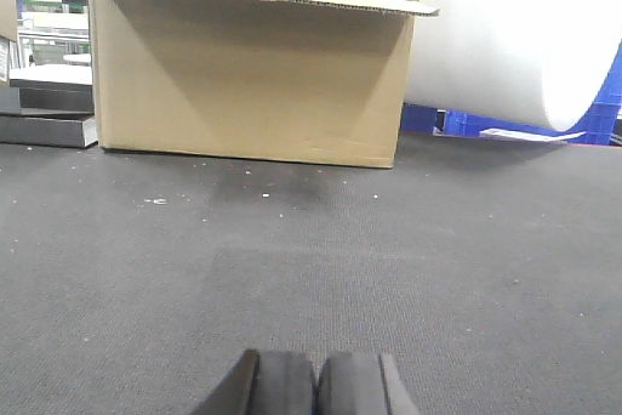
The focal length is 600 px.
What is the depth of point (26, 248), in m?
0.528
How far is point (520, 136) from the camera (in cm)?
126.6
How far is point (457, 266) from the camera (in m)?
0.566
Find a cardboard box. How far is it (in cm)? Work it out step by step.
Location: (272, 79)
Edge pixels: (95, 83), (405, 83)
Size in pixels = 405 - 95 = 310 px
Physical size ~ 43.7 cm
Depth = focal length * physical size / size in pixels = 600 * 43.7 / 310 = 84.6 cm
